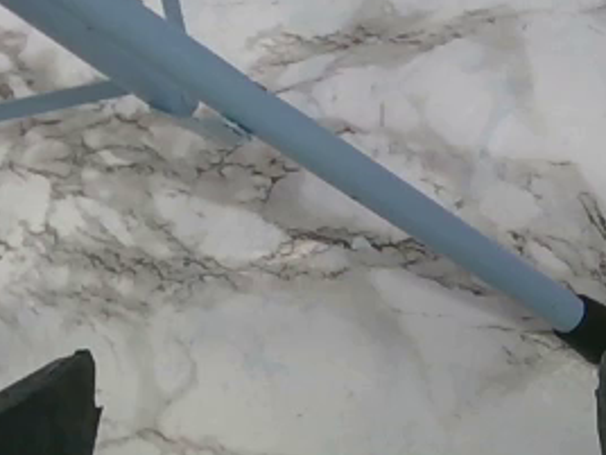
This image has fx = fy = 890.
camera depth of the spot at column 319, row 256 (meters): 0.376
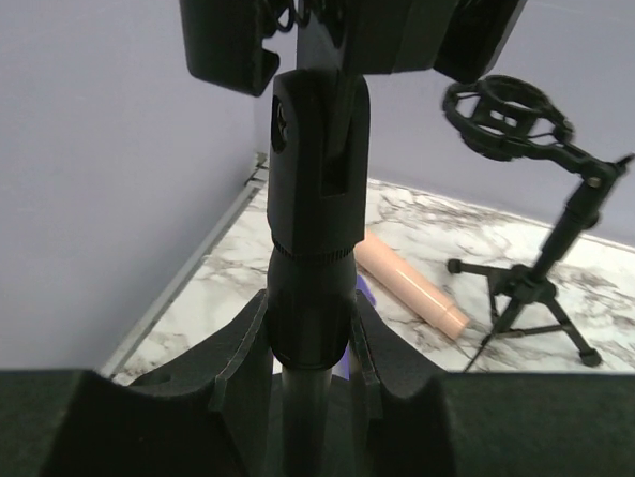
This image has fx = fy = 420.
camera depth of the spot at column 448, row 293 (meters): 0.437
